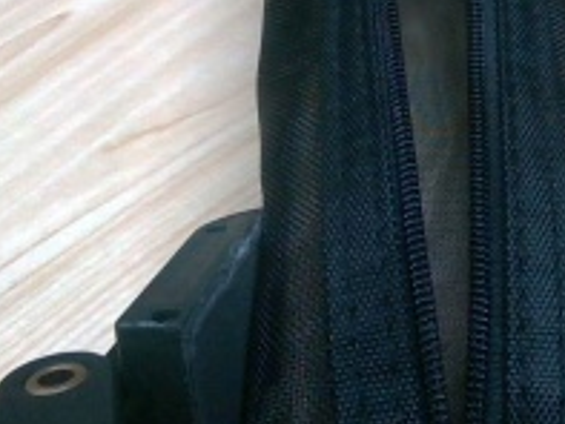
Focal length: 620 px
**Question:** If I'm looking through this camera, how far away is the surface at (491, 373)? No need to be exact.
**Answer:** 6 centimetres

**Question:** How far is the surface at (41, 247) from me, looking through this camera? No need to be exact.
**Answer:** 17 centimetres

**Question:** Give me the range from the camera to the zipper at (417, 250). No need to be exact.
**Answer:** 7 centimetres

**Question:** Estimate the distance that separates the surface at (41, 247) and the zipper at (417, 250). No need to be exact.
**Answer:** 13 centimetres

